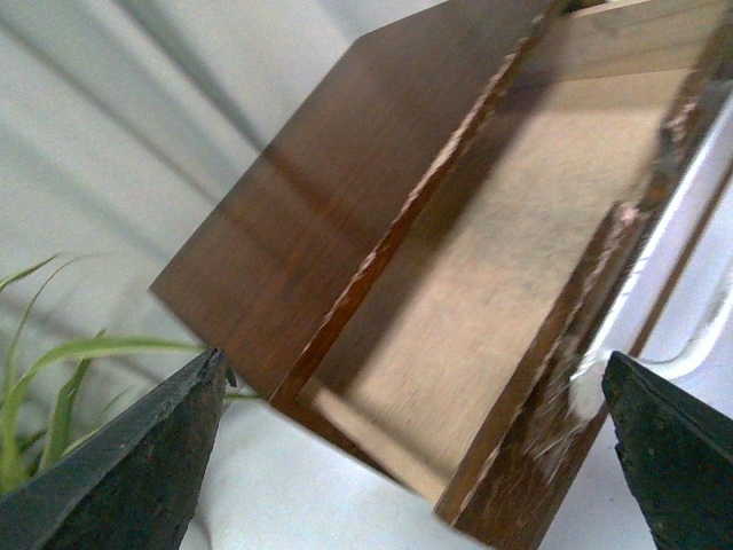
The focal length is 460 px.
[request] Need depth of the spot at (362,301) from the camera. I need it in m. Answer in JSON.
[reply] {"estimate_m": 0.233}
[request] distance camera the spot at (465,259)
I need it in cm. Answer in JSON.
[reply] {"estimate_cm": 30.4}
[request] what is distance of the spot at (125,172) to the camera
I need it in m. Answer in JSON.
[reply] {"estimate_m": 0.465}
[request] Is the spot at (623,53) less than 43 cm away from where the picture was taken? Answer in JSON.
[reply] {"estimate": true}
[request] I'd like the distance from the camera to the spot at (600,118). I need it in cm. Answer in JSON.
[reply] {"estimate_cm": 30.6}
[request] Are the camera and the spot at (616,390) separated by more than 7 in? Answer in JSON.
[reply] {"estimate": false}
